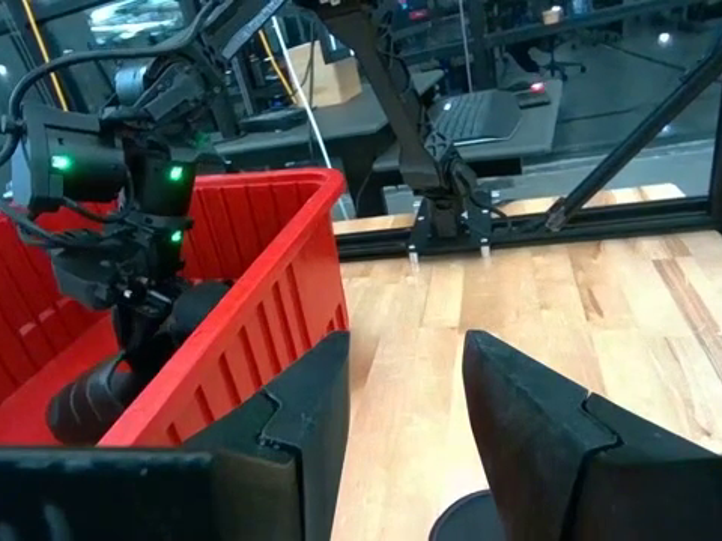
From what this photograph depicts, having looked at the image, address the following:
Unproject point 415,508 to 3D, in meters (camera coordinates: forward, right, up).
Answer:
(0.398, 0.045, -0.197)

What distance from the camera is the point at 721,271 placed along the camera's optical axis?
2.008ft

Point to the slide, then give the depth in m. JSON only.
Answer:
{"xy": [112, 388], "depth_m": 0.446}

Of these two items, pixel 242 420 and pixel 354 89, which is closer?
pixel 242 420

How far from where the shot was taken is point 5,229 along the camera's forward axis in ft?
1.978

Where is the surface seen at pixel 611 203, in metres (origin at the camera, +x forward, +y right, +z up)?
(0.817, 0.420, 0.112)

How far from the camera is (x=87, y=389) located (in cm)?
45.8

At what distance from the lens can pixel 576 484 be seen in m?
0.060

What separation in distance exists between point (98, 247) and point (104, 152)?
0.244 ft

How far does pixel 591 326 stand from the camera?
0.563 m

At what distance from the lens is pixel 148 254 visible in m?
0.404

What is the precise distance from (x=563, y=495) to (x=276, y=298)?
1.186 ft

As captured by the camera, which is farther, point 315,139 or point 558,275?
point 315,139

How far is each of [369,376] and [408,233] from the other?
36.9cm

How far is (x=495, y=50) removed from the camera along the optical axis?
358.8cm

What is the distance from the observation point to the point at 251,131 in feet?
4.282

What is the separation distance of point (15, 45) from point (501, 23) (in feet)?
12.517

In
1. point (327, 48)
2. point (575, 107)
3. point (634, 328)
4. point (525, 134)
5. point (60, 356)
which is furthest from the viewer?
point (575, 107)
